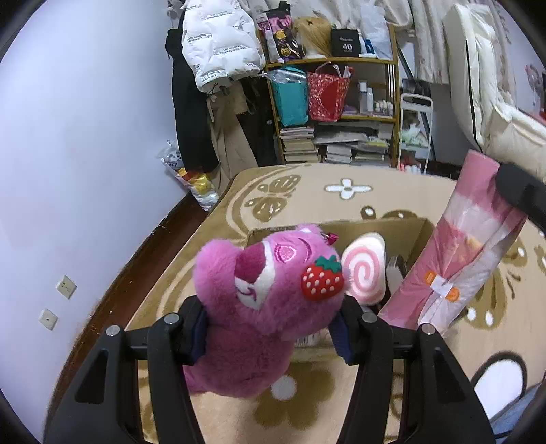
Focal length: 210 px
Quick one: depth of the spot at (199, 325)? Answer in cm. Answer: 7.7 cm.
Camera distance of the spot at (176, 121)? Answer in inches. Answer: 37.5 in.
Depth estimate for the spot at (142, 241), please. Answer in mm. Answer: 1062 mm.
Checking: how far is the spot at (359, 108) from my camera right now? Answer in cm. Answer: 99.3 cm.
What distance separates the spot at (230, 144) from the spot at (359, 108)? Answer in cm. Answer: 77.0 cm.
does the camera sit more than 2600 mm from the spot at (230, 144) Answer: No.
